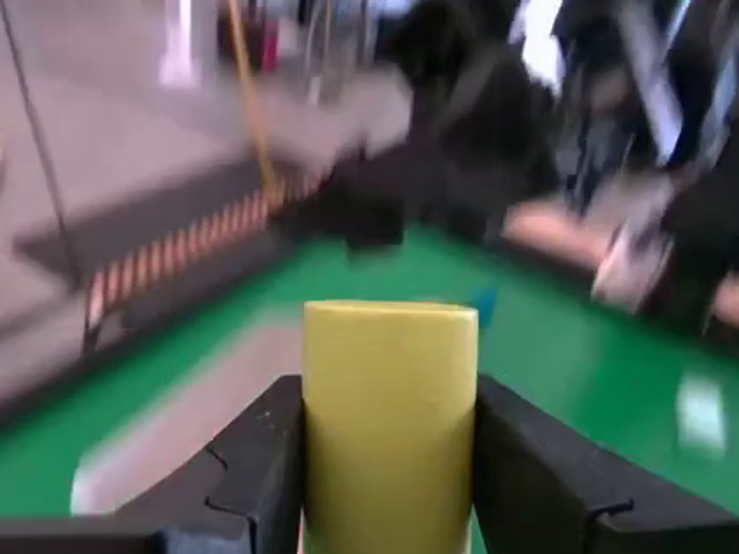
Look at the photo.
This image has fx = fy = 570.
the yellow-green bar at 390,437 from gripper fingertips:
2.3 cm.
